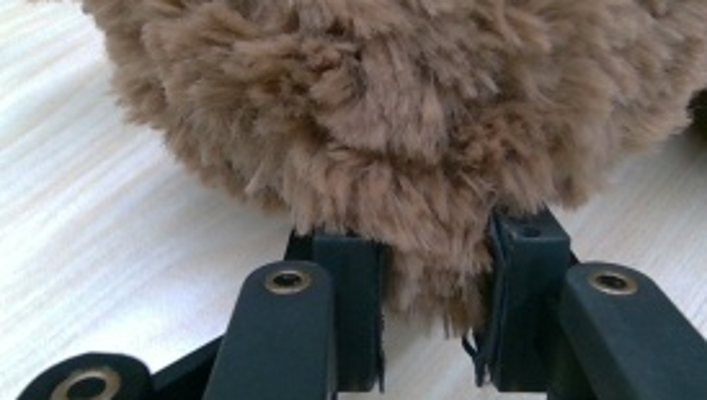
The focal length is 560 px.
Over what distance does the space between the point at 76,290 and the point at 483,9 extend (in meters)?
0.140

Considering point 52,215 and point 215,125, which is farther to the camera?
point 52,215

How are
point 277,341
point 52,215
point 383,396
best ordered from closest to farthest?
point 277,341 → point 383,396 → point 52,215

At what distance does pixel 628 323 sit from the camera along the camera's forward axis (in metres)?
0.065

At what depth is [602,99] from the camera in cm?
7.6

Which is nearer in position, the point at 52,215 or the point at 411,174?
the point at 411,174

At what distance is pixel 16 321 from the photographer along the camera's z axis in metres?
0.156

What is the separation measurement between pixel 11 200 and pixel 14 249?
0.019 meters

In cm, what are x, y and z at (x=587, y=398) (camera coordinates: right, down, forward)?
(2.9, 2.5, 7.0)

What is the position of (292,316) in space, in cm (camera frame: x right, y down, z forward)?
(-0.7, 1.4, 6.8)

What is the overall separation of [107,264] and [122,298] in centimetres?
1.3

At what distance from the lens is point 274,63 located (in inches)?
2.97

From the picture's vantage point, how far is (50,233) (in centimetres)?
17.1

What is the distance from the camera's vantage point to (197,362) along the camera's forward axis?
0.070 metres

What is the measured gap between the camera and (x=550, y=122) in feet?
0.260

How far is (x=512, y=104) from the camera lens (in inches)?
3.08

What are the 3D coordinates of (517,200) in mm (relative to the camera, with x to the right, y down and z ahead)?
(25, 0, 83)

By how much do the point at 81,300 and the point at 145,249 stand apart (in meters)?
0.021

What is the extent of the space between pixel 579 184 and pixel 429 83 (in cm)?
2.9

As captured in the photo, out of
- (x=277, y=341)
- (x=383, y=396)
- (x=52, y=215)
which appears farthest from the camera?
(x=52, y=215)

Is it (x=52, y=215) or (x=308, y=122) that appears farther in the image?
(x=52, y=215)

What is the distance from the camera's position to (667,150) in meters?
0.175

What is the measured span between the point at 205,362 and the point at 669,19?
0.250 feet
